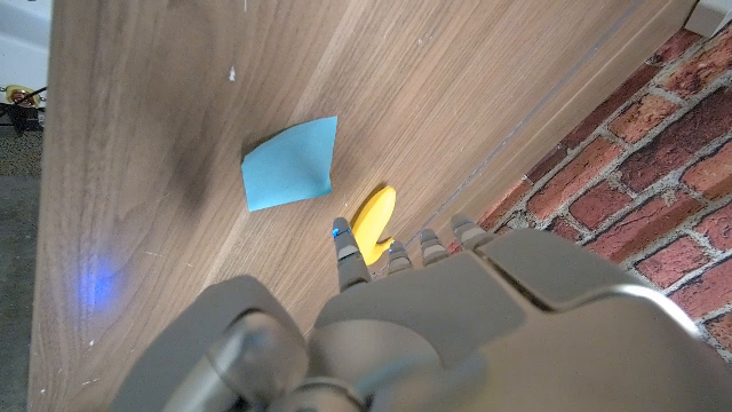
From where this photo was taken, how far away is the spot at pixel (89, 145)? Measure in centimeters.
13.3cm
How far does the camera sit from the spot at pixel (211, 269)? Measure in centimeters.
25.3cm
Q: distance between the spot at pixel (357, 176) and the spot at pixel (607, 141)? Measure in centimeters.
55.3cm
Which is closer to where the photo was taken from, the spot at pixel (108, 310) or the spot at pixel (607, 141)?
The spot at pixel (108, 310)
